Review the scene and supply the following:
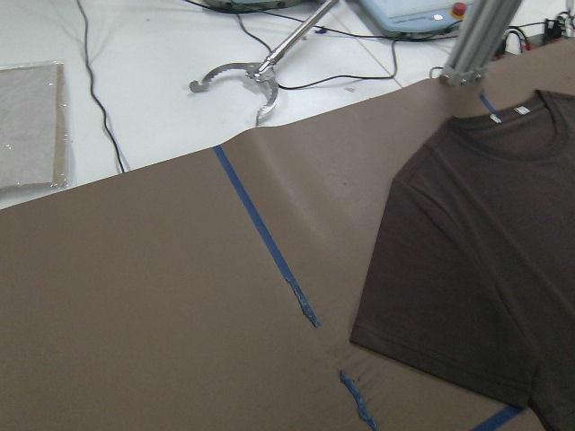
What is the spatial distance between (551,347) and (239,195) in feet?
1.20

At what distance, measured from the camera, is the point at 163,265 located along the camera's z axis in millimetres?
430

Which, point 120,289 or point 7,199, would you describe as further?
point 7,199

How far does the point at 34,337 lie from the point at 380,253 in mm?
350

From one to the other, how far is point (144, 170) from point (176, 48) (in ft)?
1.30

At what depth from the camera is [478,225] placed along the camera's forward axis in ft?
1.62

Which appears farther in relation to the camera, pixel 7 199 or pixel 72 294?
pixel 7 199

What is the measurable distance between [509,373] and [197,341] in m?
0.30

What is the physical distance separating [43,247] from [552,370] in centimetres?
52.5

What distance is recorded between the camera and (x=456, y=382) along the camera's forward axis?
39.3 centimetres

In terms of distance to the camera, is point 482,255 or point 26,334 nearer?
point 26,334

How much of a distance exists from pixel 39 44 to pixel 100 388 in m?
0.67

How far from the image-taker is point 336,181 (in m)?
0.51

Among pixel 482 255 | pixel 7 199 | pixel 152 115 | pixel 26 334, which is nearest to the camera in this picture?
pixel 26 334

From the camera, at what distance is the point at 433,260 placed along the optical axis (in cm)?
46.4

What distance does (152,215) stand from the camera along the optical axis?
0.46 metres

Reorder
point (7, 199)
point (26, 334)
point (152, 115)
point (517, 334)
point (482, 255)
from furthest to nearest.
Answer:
point (152, 115) > point (7, 199) > point (482, 255) > point (517, 334) > point (26, 334)

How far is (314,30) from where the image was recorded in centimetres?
85.9

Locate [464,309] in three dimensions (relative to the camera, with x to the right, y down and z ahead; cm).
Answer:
(18.3, 9.5, 43.5)

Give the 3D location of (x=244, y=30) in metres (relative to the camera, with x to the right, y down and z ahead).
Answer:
(-0.086, -0.375, 0.838)

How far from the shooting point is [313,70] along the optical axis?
0.79 meters

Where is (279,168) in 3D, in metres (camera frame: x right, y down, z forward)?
(-0.010, -0.061, 0.514)

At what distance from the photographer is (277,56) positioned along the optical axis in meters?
0.76
